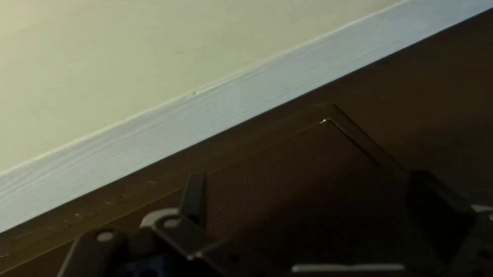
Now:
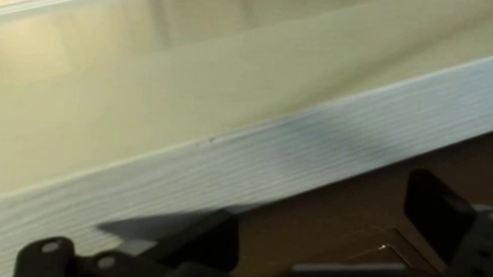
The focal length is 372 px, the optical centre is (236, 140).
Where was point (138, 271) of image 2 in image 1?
on the gripper
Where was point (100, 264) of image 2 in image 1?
on the gripper
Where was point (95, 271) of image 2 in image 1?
on the gripper
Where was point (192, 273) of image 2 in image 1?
on the gripper
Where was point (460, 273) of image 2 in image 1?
on the gripper
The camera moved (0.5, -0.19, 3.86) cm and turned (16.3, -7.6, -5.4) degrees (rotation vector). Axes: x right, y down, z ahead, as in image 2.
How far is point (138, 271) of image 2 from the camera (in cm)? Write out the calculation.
Same point in image 1: it moves with the camera, so can't triangulate
Depth: about 9.8 cm
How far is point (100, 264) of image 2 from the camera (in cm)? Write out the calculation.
Same point in image 1: it moves with the camera, so can't triangulate
Depth: about 9.9 cm
